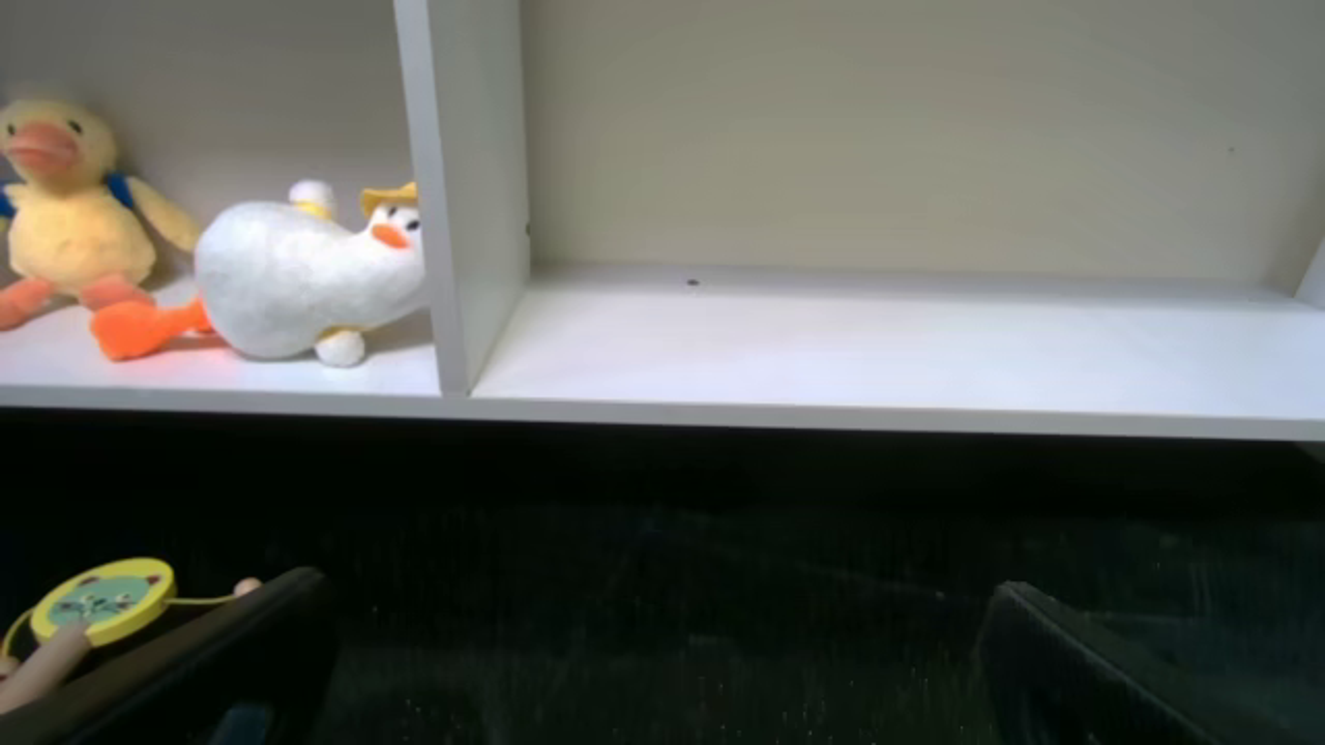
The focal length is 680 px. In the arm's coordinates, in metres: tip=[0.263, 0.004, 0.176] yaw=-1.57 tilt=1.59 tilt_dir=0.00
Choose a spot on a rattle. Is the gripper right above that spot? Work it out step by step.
Rattle: at (94, 607)
Going straight down, the gripper lands: below the image
Gap right in the image: about -0.248 m
Gap up in the image: about 0.133 m
Image right, in the arm's axes = (cos(yaw), sin(yaw)) = (cos(-1.57), sin(-1.57)) = (0.001, -1.000)
Image up, in the arm's axes = (-sin(yaw), cos(yaw)) = (1.000, 0.001)
Move = gap right * image right + gap up * image up = -0.248 * (0.001, -1.000) + 0.133 * (1.000, 0.001) = (0.133, 0.248) m
Target = tip + move = (0.263, 0.004) + (0.133, 0.248) = (0.396, 0.252) m
Distance to move = sqrt(0.133^2 + 0.248^2) = 0.281 m
Lined up (within 0.02 m)? 0.281 >= 0.02, so no
